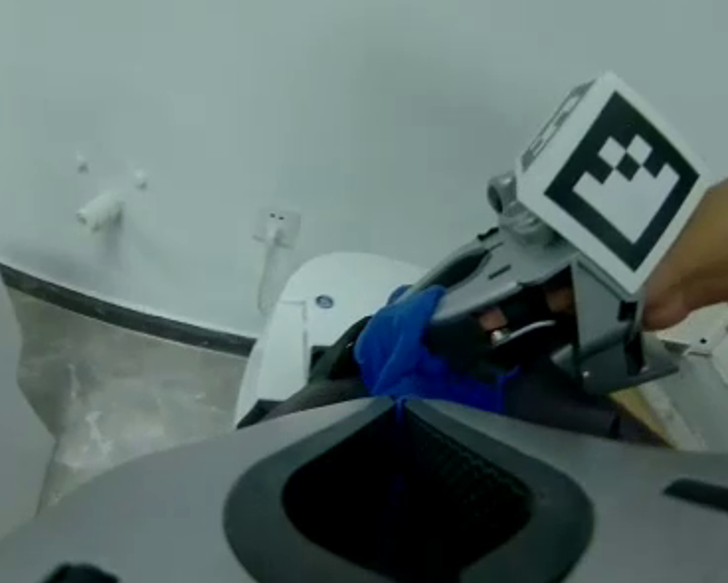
(1) Guess how far the surface at (169, 317) is from the lens.
A. 146.0 centimetres B. 74.3 centimetres
Solution: B. 74.3 centimetres
(2) Guess how far the surface at (319, 208) is from the lens.
A. 57.2 centimetres B. 116.7 centimetres
Solution: A. 57.2 centimetres
(3) Guess how far the surface at (319, 267) is from the lens.
A. 39.8 centimetres B. 66.7 centimetres
Solution: A. 39.8 centimetres
(4) Guess how far the surface at (444, 139) is from the lens.
A. 15.5 centimetres B. 27.7 centimetres C. 49.3 centimetres D. 8.7 centimetres
Solution: C. 49.3 centimetres
(5) Guess how far the surface at (386, 176) is from the lens.
A. 12.7 centimetres B. 26.1 centimetres C. 6.2 centimetres D. 53.8 centimetres
Solution: D. 53.8 centimetres
(6) Guess how far the surface at (576, 265) is from the lens.
A. 15.3 centimetres B. 21.5 centimetres C. 7.7 centimetres D. 10.8 centimetres
Solution: D. 10.8 centimetres
